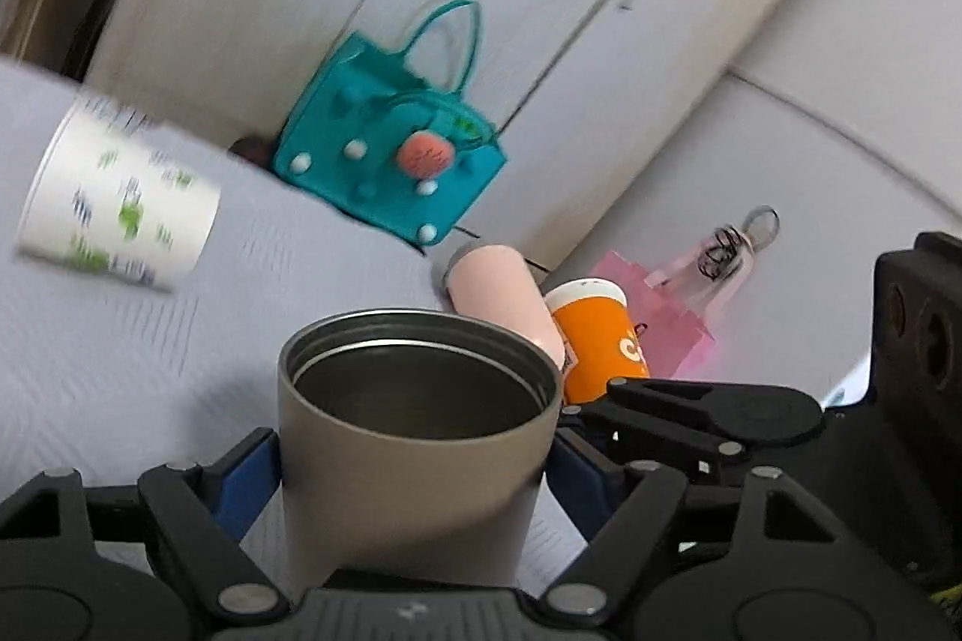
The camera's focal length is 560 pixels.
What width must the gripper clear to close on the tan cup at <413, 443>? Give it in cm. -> About 6.4 cm, judging by the image.
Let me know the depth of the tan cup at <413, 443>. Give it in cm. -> Estimated at 11.0 cm.
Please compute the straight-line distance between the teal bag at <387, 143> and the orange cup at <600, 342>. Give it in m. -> I'd say 0.463 m.
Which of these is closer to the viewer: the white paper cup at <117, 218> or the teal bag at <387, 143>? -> The white paper cup is closer.
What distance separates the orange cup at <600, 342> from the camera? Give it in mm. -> Roughly 413 mm.
